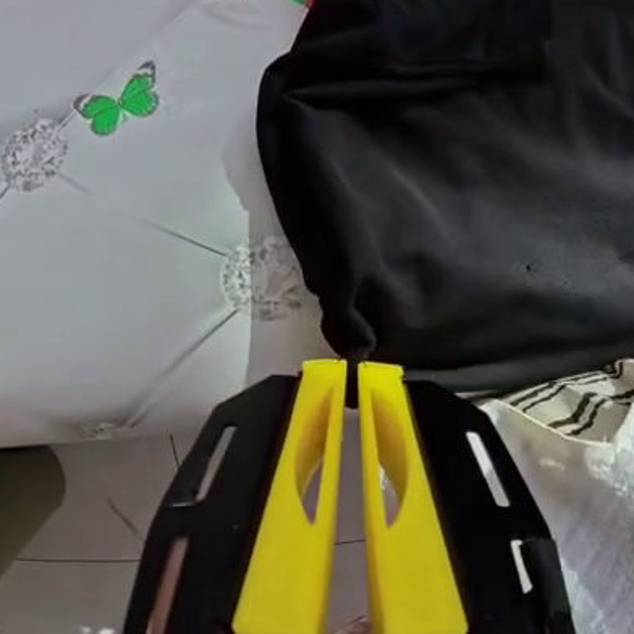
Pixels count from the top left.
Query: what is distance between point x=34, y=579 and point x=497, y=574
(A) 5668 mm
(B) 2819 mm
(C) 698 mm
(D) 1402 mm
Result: (D) 1402 mm
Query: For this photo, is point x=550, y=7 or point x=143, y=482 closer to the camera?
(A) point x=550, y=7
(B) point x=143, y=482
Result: (A) point x=550, y=7
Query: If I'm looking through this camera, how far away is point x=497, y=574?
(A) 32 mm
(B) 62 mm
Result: (B) 62 mm
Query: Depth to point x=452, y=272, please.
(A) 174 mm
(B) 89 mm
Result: (A) 174 mm
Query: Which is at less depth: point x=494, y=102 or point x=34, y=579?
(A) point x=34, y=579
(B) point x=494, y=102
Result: (B) point x=494, y=102
